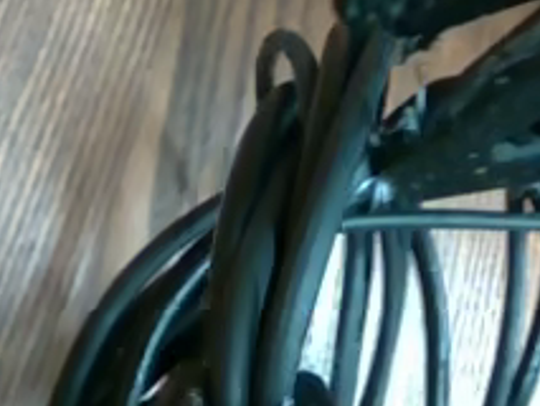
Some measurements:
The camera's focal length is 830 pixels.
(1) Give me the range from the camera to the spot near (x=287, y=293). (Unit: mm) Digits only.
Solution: 90
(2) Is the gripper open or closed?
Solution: It's not clear from this photo whether the gripper is open or closed.
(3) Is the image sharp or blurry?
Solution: The image is somewhat blurry, with soft detail.
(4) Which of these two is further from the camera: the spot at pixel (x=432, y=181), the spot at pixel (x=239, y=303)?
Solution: spot at pixel (x=432, y=181)
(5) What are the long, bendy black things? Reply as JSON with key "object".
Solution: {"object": "cables"}
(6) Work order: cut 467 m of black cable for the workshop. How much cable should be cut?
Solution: 467 m
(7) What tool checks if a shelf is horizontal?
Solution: A spirit level
